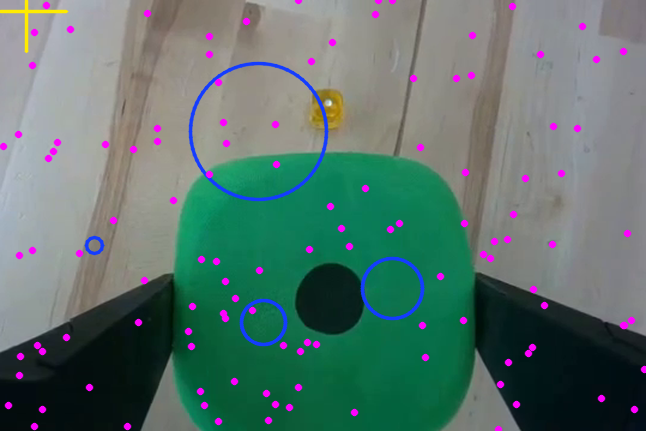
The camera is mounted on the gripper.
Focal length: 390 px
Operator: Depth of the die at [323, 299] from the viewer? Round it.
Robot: 10 cm.
